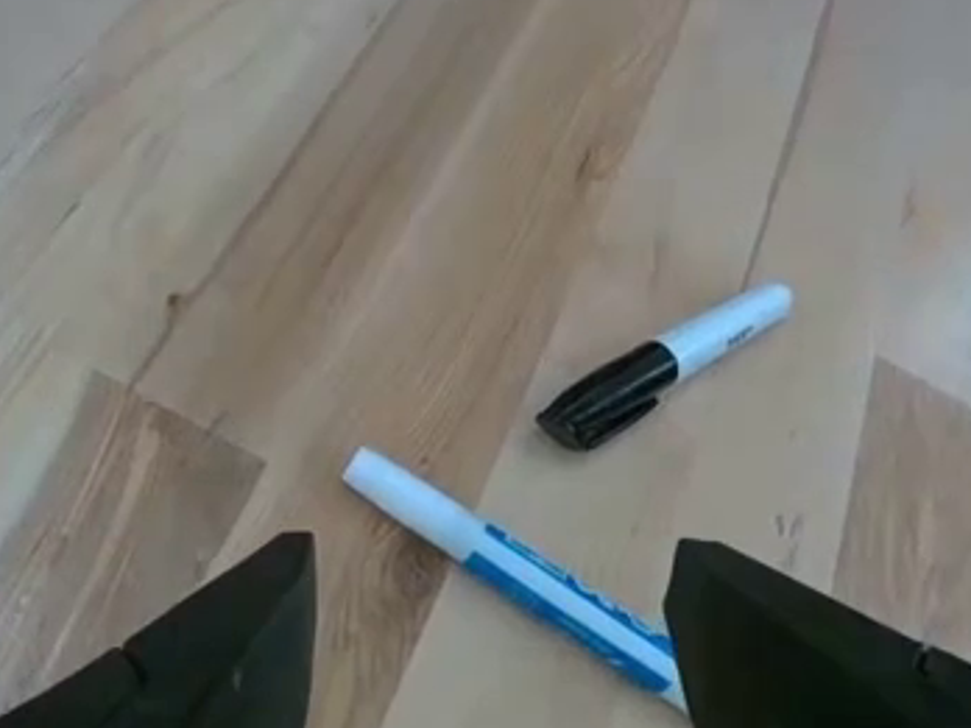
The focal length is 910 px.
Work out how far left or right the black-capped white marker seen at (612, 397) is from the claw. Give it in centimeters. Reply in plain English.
It comes to 3.4cm to the right.
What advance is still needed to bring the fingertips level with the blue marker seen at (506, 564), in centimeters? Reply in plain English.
The blue marker seen at (506, 564): 6.7cm.
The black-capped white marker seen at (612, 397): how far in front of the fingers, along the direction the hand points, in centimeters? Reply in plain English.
About 10.1cm.
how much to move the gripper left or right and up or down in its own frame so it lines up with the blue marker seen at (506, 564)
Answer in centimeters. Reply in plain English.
It's 0.8cm to the right and 3.5cm down.
